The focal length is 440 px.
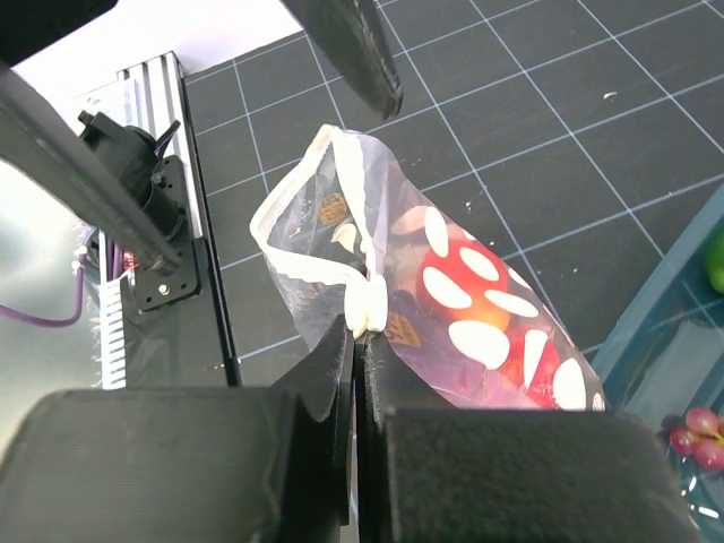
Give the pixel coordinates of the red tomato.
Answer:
(466, 285)

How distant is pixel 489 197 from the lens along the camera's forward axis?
446 millimetres

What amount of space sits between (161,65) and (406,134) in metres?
0.402

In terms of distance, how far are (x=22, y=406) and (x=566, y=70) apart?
0.683m

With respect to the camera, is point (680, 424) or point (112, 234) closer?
point (112, 234)

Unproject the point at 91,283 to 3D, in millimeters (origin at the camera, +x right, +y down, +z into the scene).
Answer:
(-309, 14, 497)

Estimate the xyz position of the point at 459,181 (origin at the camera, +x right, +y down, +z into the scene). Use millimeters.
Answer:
(100, -93, 461)

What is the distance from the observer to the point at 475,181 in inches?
17.99

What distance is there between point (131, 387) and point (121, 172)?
206 millimetres

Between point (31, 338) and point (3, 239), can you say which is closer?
point (31, 338)

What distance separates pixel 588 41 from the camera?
50.7 centimetres

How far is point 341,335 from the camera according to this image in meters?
0.116

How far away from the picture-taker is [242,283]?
46.1 cm

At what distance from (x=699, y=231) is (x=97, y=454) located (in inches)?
15.35

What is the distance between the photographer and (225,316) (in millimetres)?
449

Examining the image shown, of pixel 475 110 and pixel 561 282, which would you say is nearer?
pixel 561 282

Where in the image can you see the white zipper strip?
[303,264]

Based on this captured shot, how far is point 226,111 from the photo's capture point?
1.896ft

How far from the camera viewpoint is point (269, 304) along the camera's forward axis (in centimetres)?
44.5
